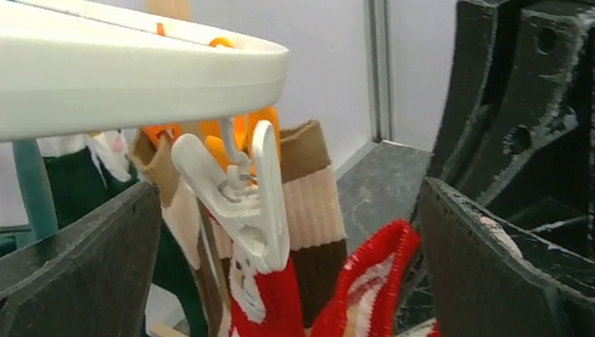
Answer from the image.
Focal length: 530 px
Camera distance of the white clip at (239, 191)?

~6.4 inches.

The spot at (570, 79): how much farther than the spot at (195, 84)?

~1.5 inches.

Which is the far one, the spot at (287, 17) or the spot at (195, 240)?

The spot at (287, 17).

What's the 3D distance the spot at (570, 79) to the white clip at (239, 191)?

~4.2 inches.

what depth is the spot at (124, 21) at

~9.1 inches.

Distance from the spot at (124, 21) to the spot at (195, 240)?

~4.5 inches.

Can you tell me whether the spot at (591, 195) or the spot at (381, 106) is closer to the camera?

The spot at (591, 195).

